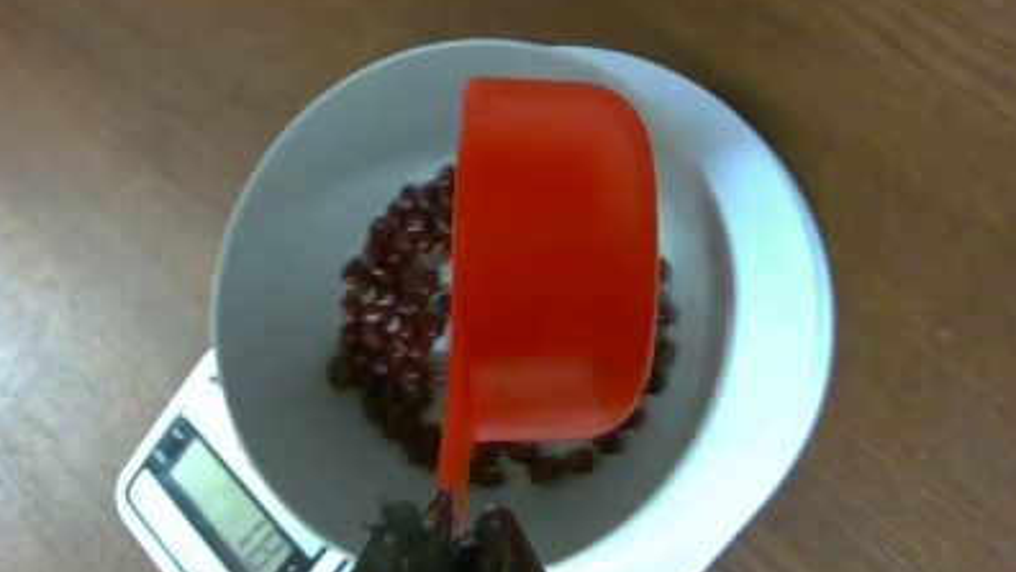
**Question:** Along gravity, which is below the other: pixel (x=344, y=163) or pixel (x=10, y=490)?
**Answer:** pixel (x=10, y=490)

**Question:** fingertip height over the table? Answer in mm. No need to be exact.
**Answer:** 163

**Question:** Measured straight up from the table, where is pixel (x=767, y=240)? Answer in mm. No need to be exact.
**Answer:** 41

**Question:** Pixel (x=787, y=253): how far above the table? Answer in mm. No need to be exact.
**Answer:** 40

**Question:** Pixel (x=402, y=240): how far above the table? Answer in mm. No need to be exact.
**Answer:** 47

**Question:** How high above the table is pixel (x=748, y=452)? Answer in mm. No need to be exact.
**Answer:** 37

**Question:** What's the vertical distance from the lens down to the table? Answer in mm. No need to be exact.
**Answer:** 258

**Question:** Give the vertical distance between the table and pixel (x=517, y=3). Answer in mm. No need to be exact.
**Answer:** 0

